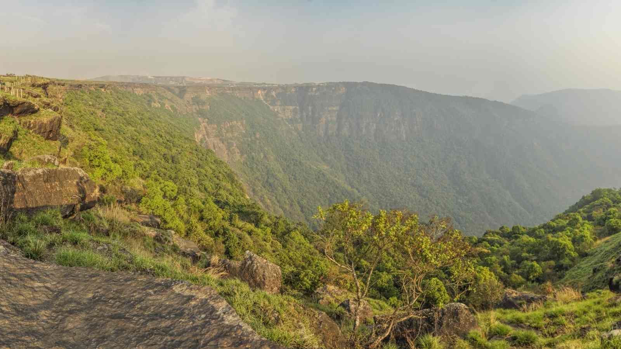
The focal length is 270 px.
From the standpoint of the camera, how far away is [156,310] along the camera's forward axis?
4160 millimetres

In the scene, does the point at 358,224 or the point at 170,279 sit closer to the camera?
the point at 170,279

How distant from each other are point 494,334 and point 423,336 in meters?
2.97

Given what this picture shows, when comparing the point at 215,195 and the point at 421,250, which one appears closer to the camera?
the point at 421,250

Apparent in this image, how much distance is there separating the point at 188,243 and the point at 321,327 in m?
13.6

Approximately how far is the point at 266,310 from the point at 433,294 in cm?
2410

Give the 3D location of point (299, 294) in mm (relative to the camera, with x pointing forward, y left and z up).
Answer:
(15680, 645, -7027)

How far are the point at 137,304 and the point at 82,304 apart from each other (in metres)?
0.69

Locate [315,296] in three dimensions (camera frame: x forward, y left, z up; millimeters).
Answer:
(17812, -321, -8060)

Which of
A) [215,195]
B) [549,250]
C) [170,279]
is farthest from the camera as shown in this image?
[215,195]

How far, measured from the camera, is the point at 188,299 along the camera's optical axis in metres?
4.50

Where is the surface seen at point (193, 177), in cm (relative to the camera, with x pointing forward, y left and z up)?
(7088, 3094, -87)

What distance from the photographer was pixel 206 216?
42.1 meters

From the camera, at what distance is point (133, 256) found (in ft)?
23.2

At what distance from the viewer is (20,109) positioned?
27109 mm

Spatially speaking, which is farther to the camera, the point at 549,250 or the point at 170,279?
the point at 549,250

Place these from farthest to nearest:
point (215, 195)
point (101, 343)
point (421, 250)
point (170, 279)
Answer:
point (215, 195), point (421, 250), point (170, 279), point (101, 343)

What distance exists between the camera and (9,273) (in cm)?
412

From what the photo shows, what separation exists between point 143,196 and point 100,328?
3508 cm

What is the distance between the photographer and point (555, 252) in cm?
3525

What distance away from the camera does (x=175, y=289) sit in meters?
4.70

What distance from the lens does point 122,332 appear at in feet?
11.8

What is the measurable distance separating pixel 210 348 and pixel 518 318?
13.4 meters
